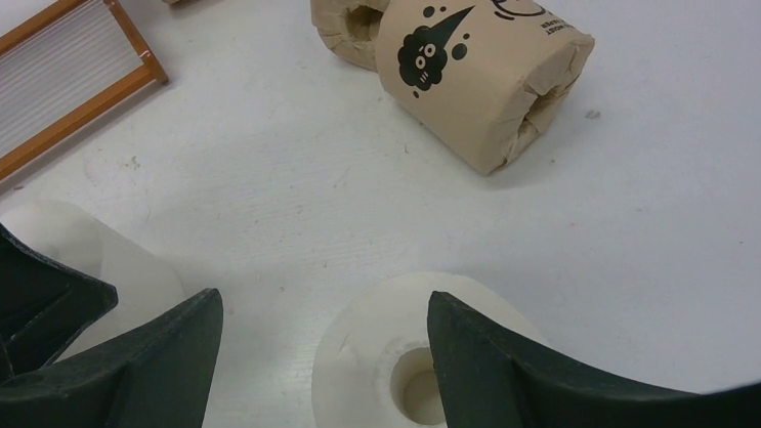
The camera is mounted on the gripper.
Where's the white roll located at x=376, y=399 relative to the claw, left or right?
[A] left
[B] right
[B] right
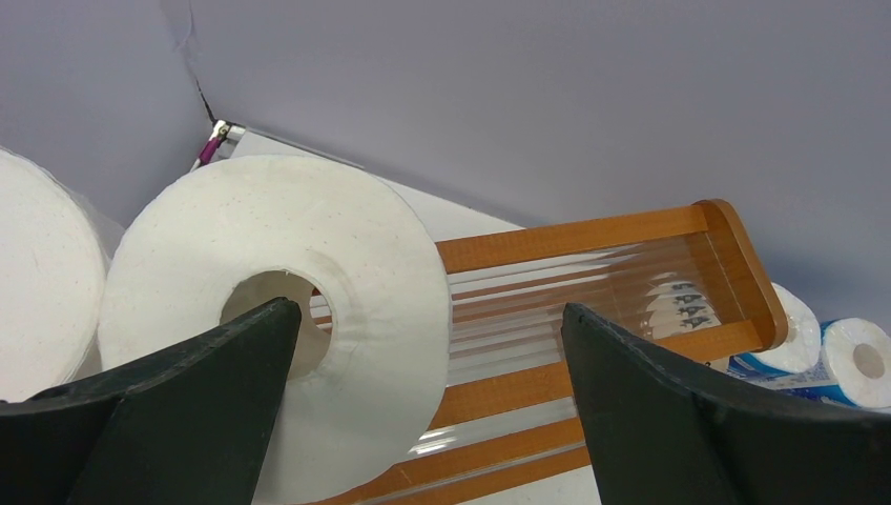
Where's the white roll located at x=50, y=257 relative to the claw, left or right?
[A] left
[B] right
[A] left
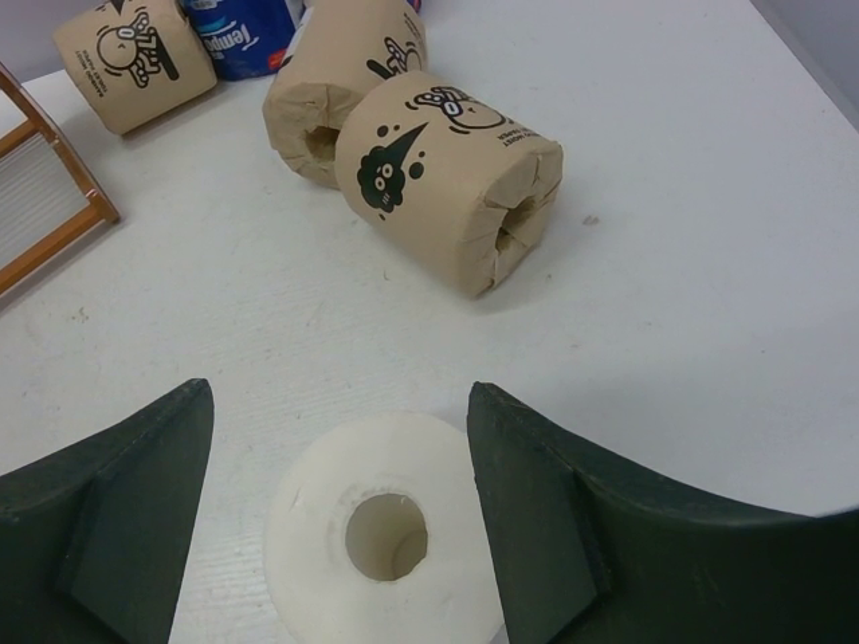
Where's the brown roll located at x=360, y=39 relative to the claw, left or right?
[A] right
[B] left
[A] right
